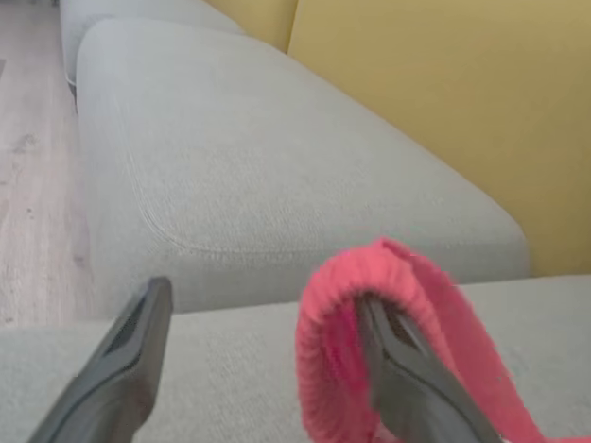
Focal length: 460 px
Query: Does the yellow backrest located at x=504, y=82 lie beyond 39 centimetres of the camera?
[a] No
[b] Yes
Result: b
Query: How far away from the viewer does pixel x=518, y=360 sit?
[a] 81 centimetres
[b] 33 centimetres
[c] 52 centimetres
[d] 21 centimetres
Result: b
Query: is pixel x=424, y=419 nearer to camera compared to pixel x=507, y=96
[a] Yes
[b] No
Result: a
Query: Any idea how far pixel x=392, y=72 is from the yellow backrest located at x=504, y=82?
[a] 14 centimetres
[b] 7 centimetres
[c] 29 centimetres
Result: c
